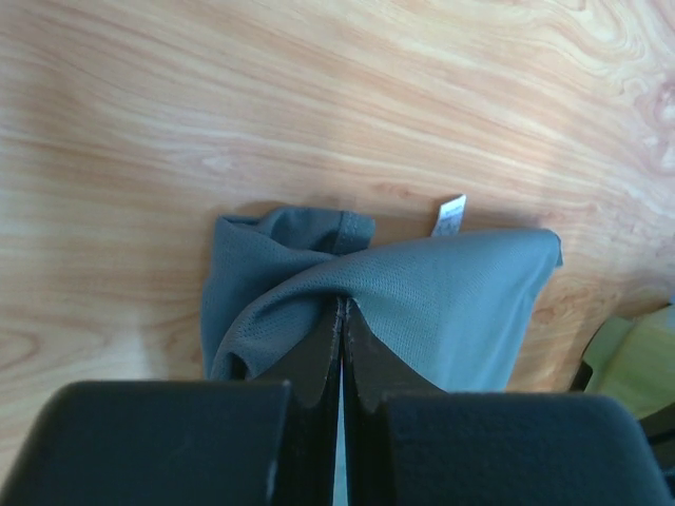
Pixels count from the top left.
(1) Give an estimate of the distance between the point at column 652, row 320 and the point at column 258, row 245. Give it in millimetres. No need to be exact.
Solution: About 492 mm
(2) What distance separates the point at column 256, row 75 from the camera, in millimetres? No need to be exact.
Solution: About 127 mm
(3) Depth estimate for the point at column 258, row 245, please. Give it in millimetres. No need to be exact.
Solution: About 134 mm
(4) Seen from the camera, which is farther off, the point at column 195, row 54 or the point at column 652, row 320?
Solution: The point at column 652, row 320
